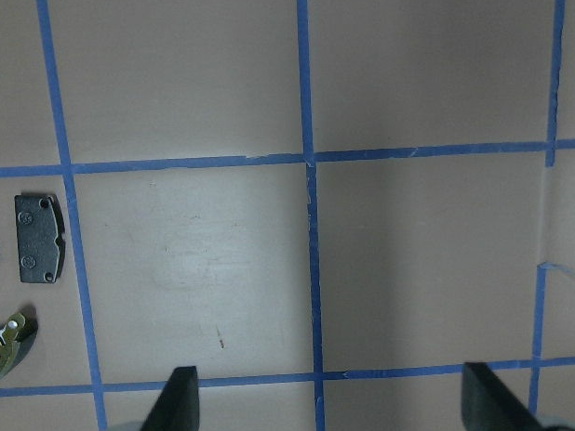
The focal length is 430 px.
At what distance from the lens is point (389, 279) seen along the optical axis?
0.453 m

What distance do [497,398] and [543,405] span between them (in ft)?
1.508

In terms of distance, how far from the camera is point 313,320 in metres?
0.460

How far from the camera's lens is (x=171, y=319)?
0.459 m

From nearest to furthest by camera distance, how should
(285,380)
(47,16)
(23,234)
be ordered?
(47,16), (23,234), (285,380)

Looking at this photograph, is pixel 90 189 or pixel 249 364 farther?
pixel 249 364

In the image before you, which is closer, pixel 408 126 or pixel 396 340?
pixel 408 126

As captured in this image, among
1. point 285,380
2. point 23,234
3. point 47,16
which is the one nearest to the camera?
point 47,16

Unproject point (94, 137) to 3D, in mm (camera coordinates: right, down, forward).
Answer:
(-188, -77, 424)

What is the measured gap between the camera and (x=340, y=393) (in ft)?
1.560

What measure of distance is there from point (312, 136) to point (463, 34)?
172 millimetres

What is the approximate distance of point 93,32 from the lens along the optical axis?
0.407 metres

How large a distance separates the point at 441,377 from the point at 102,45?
1.601ft

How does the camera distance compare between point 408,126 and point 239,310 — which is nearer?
point 408,126

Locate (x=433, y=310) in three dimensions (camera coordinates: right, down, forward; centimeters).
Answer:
(15.6, 10.2, 45.9)

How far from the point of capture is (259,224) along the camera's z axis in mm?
441

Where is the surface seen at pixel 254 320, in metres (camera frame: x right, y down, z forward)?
(-0.035, 0.113, 0.460)

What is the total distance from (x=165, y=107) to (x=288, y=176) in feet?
0.450

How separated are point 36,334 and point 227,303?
0.675 ft

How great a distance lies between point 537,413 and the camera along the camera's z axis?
48.3 cm

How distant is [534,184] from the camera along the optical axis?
0.436 m

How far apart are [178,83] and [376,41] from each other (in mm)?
193

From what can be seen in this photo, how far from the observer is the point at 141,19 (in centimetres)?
40.5
